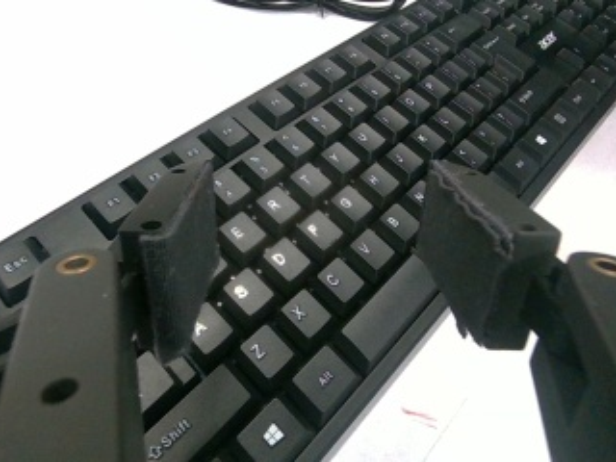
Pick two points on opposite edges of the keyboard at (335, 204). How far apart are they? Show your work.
True size ~ 12.9 cm
Endpoints: (266, 88), (416, 341)
Apparent size = sqrt((416 - 266)**2 + (341 - 88)**2) = 294 px
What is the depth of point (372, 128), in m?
0.198
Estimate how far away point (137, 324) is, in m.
0.080
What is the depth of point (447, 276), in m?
0.100
